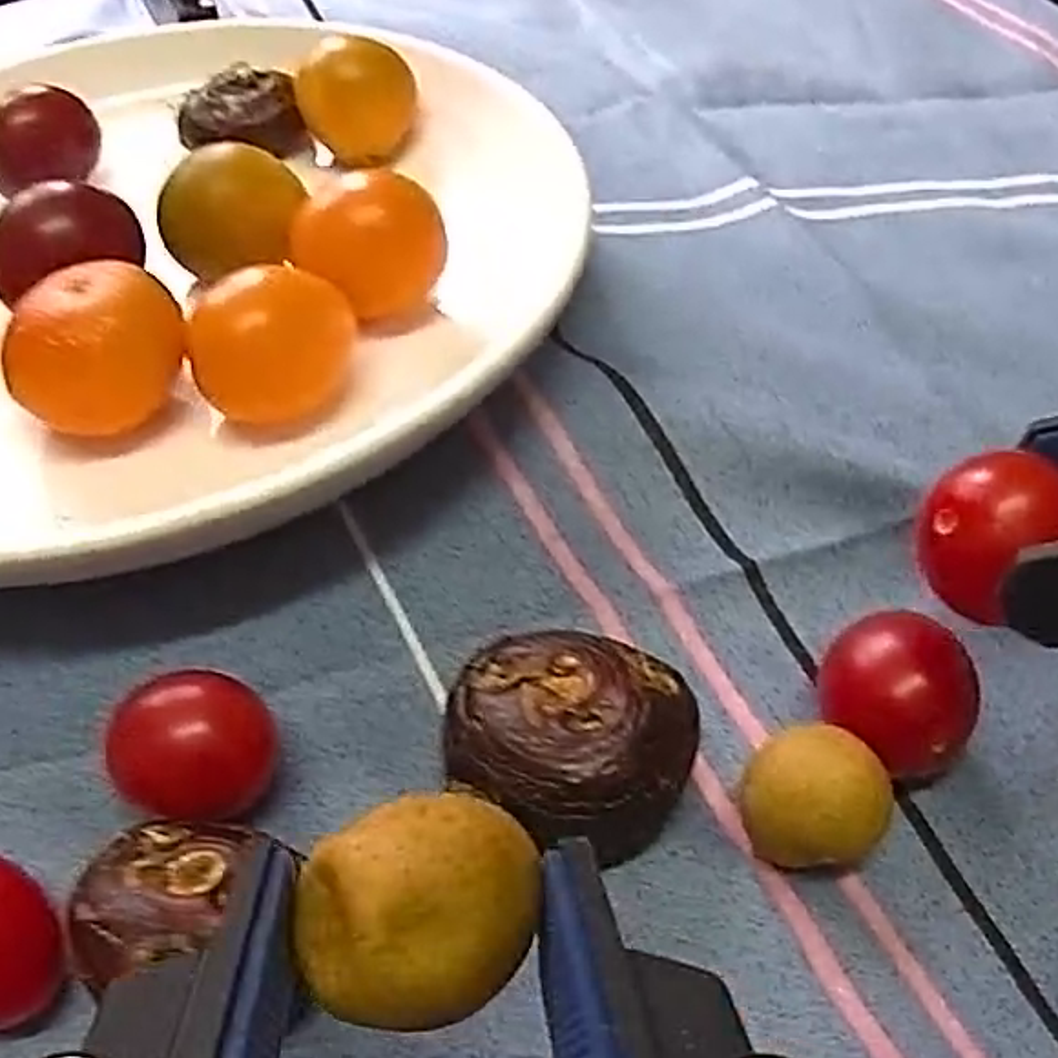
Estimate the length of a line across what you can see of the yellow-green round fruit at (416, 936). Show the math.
True span ≈ 2.4 cm
Endpoints: (416, 796), (416, 1029)
Span in pixels = 1029 − 796 = 233 px
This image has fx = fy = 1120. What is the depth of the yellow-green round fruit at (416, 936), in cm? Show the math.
Distance from the camera = focal length × true span / span in pixels = 1120 × 2.4 / 233 = 11.5 cm
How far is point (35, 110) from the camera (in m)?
0.30
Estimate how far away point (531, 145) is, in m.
0.29
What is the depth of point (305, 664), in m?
0.22
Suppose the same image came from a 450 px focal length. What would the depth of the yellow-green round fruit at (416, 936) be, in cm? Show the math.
Distance from the camera = focal length × true span / span in pixels = 450 × 2.4 / 233 = 4.6 cm
